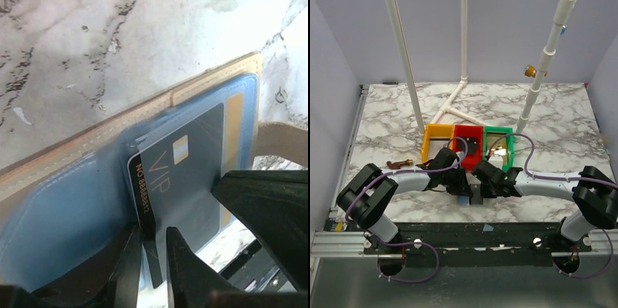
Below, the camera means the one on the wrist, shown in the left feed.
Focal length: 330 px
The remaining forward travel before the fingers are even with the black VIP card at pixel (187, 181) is 0.020 metres.
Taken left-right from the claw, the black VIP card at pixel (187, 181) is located 0.017 metres right.
